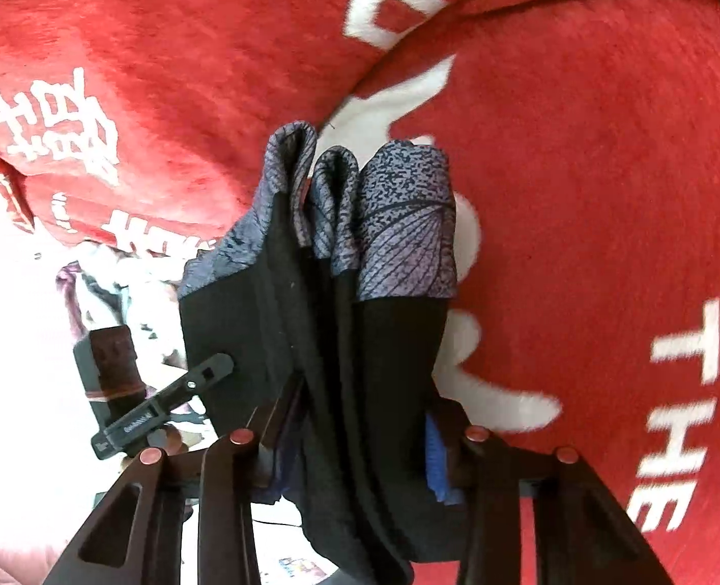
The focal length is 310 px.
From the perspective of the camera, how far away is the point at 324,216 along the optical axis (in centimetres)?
10.7

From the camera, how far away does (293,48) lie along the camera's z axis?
0.130 metres

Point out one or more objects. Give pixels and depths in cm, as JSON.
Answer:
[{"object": "layers", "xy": [360, 357], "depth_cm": 10.0}]

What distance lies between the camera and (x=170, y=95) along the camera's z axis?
17.0 centimetres

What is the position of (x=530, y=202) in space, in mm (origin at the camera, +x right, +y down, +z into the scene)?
(81, -43, 128)

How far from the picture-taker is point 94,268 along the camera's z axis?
0.681 meters

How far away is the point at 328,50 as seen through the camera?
13.1 cm

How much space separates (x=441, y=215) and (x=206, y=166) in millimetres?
256

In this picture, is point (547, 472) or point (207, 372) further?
point (207, 372)

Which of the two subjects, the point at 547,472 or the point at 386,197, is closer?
the point at 547,472

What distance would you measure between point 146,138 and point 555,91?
1.064ft

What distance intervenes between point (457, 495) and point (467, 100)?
7.23 inches

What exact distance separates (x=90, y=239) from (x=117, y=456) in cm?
83.0

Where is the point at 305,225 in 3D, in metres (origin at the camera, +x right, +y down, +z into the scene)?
(-0.019, -0.024, 0.108)

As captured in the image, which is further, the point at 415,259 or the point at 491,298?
the point at 491,298

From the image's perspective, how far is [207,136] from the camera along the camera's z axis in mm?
211

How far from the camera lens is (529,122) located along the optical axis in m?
0.121

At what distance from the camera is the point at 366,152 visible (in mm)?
216
